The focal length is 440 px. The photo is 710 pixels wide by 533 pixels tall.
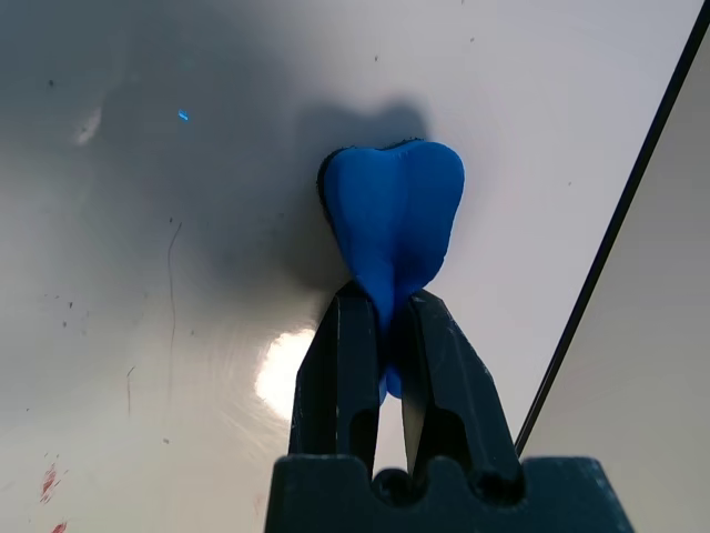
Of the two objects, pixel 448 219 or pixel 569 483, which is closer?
pixel 569 483

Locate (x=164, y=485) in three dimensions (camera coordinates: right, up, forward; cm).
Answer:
(-6.2, -7.4, 14.6)

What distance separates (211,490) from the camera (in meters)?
0.15

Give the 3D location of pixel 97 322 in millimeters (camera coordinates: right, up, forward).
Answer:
(-69, -16, 119)

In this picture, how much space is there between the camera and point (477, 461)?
0.234ft

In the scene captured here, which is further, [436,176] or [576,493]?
[436,176]

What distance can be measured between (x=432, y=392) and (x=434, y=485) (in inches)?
0.87

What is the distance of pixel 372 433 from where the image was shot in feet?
0.28

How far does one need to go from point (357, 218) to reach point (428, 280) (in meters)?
0.03

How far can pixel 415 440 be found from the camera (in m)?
0.09

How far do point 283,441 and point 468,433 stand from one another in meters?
0.10

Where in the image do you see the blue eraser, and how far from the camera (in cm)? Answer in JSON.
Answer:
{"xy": [395, 215], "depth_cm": 11.2}

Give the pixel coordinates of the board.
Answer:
(166, 222)

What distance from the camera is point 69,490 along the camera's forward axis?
135 millimetres

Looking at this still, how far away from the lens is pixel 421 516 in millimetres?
60

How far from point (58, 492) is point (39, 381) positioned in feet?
0.13

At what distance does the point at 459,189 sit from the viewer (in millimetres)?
114

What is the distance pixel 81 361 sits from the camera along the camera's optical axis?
12.2 cm
